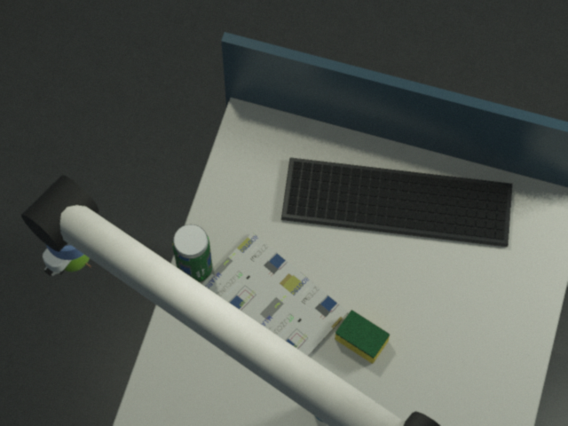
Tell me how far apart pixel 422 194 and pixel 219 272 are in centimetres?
41.7

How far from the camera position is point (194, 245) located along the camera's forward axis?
244.7cm

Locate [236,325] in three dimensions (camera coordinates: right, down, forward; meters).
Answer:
(-0.062, 0.147, 1.792)

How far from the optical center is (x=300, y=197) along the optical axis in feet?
8.599

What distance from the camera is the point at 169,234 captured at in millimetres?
3592

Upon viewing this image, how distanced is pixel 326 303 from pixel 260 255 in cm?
15.6

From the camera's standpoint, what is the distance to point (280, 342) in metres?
1.773

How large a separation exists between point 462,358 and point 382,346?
0.156m

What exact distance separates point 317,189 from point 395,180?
152 mm

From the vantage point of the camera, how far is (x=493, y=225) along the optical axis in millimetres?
2595

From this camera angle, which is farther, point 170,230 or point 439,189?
point 170,230

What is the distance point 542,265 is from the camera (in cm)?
258.1

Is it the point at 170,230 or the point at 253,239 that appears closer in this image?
the point at 253,239

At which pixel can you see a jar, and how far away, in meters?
(193,252), 2.441 meters

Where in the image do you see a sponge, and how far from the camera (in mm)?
[362,336], 2482 mm

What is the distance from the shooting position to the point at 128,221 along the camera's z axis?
3607mm

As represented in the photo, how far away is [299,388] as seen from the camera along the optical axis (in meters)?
1.728

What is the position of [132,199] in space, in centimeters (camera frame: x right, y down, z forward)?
(-40.3, -3.7, 363.3)

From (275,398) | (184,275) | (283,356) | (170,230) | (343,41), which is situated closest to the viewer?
(283,356)
